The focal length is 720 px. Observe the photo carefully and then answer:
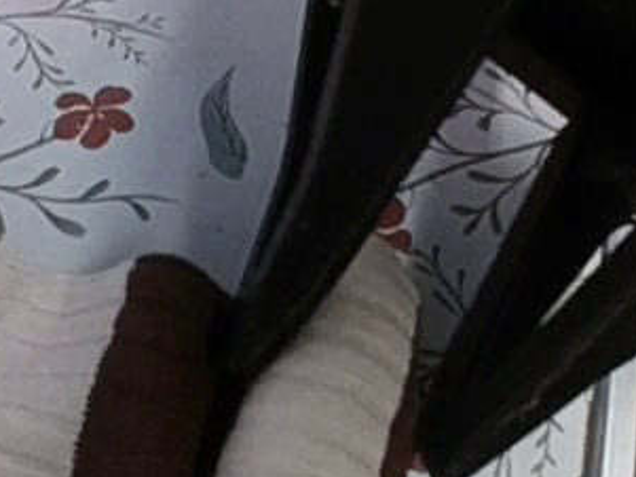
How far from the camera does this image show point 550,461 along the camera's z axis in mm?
135

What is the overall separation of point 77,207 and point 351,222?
0.066 m

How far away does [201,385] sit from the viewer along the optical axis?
0.107 meters

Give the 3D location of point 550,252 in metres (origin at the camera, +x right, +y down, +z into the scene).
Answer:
(0.043, 0.002, 0.130)

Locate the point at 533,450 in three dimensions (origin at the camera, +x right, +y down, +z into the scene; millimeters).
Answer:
(43, 41, 135)

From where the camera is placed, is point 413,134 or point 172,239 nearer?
point 413,134

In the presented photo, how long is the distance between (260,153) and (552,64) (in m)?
0.063

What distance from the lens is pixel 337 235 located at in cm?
9.2

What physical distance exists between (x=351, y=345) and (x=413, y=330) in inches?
0.63

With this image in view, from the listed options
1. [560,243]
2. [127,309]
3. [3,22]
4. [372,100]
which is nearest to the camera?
[372,100]

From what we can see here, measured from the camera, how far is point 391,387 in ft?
0.354

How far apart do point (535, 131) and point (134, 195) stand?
0.105m

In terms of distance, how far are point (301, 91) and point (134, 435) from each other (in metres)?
0.062

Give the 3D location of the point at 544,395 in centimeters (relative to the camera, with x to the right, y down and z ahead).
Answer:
(3.3, 2.2, 10.0)

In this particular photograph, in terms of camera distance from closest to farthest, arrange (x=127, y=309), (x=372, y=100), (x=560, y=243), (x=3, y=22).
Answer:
1. (x=372, y=100)
2. (x=127, y=309)
3. (x=560, y=243)
4. (x=3, y=22)

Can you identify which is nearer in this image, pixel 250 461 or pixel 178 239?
pixel 250 461

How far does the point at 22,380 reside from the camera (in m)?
0.111

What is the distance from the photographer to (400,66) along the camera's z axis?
0.083m

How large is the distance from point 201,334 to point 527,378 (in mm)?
50

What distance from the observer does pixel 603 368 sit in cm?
9.8

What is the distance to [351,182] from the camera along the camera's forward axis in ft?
0.293

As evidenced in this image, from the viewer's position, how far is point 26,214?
0.427ft

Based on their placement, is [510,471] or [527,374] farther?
[510,471]
